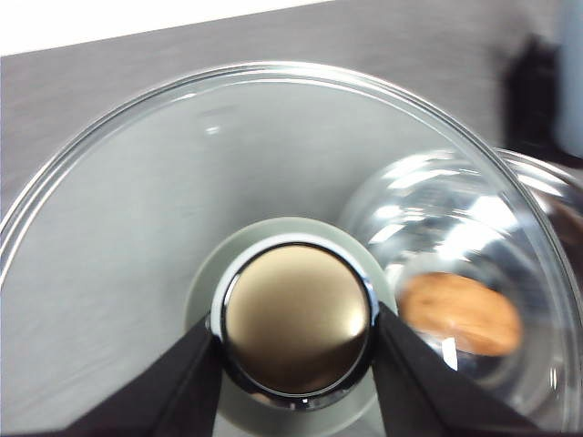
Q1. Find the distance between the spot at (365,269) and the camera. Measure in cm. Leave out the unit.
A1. 11.6

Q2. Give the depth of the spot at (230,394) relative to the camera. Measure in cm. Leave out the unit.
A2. 10.6

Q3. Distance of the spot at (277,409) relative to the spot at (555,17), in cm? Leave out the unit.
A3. 72.1

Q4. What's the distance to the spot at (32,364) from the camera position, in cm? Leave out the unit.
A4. 40.6

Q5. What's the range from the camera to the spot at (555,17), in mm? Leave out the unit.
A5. 611

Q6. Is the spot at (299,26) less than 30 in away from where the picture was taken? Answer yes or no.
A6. yes

